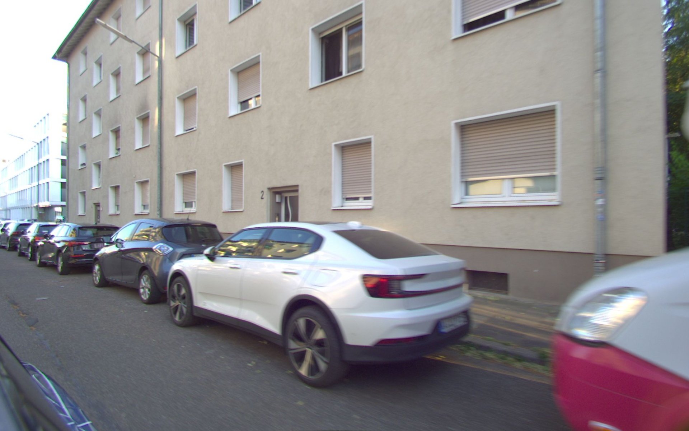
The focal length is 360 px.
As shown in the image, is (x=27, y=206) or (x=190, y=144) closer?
(x=190, y=144)

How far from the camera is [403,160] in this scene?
7479 millimetres

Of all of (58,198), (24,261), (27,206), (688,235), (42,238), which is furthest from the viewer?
(27,206)

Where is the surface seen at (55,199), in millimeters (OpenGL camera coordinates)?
(-42816, 2218, -53956)

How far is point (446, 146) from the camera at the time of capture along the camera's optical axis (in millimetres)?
6804

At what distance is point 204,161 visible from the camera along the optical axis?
42.9 feet

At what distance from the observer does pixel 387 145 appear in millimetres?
7720

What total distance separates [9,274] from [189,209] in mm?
5838

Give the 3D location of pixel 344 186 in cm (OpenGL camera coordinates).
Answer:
(12, 67, -894)

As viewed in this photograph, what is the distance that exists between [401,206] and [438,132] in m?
1.61

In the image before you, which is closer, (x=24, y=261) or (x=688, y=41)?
(x=688, y=41)

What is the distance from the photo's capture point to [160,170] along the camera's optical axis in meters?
15.6

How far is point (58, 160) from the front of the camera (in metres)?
54.4

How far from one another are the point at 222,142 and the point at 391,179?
7.05m

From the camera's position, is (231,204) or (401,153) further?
(231,204)

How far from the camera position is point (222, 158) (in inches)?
480

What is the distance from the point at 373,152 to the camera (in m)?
8.01

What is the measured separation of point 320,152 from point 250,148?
3.03 m

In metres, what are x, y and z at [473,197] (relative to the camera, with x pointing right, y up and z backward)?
(2.57, 0.32, -6.85)

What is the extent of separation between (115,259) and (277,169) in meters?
4.56

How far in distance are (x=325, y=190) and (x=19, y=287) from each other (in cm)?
716

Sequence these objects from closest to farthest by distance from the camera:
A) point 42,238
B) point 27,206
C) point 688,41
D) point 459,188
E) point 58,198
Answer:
point 688,41
point 459,188
point 42,238
point 58,198
point 27,206

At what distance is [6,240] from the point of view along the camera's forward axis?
56.7 feet
